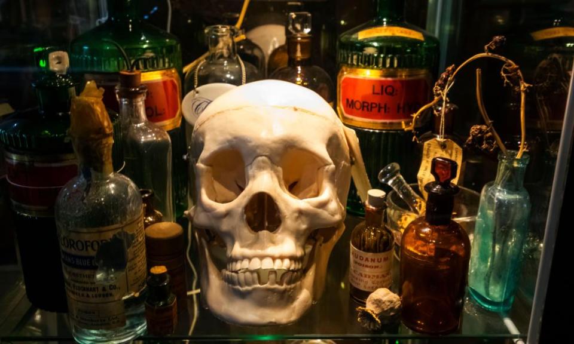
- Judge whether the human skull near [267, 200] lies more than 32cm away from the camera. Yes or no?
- Yes
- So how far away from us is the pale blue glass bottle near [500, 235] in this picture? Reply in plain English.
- Somewhere near 77.2cm.
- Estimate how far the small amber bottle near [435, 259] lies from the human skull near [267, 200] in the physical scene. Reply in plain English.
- Best guess: 15.3cm.
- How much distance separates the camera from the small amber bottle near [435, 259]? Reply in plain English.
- The depth is 74.9cm.
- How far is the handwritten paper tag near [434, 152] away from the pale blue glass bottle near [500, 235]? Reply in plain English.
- About 11.6cm.
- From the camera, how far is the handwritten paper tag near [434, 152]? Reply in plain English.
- Somewhere near 84.9cm.
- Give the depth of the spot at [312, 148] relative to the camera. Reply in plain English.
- Maybe 74.6cm.
